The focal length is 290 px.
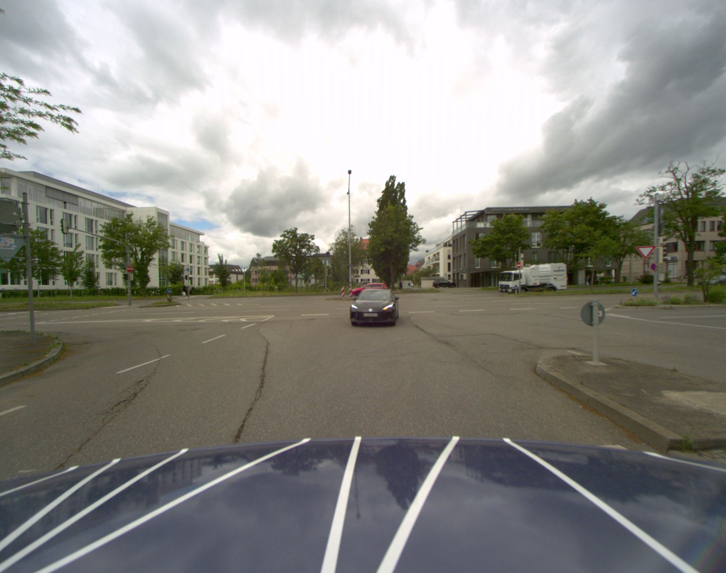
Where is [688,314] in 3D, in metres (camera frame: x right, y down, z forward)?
(12.36, 1.07, 11.13)

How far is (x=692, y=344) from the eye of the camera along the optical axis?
259 inches

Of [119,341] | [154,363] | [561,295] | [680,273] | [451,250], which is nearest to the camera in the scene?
[154,363]

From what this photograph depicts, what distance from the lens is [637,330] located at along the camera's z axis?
327 inches

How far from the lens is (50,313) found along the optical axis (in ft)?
68.2

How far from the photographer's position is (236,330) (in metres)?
11.6

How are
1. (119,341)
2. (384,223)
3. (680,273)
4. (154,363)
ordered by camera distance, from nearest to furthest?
(154,363), (119,341), (384,223), (680,273)

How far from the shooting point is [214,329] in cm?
1227

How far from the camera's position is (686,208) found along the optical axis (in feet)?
94.1

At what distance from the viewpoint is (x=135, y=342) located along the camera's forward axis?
9.72 metres

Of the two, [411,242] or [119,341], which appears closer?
[119,341]

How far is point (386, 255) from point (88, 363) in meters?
33.6

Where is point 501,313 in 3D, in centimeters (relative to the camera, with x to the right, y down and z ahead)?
(643, 126, 1349)

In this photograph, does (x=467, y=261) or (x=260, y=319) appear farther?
(x=467, y=261)

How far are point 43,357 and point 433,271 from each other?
5863 cm

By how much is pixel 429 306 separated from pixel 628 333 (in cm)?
1014

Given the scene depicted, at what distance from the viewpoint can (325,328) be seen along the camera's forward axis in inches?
456

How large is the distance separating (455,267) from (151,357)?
57.1 meters

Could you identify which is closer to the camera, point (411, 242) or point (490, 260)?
point (411, 242)

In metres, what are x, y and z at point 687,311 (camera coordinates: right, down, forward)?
(13.52, 1.03, 12.21)

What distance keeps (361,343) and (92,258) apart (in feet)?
211

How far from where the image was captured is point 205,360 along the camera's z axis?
6.79 meters

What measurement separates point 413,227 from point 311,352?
33404mm
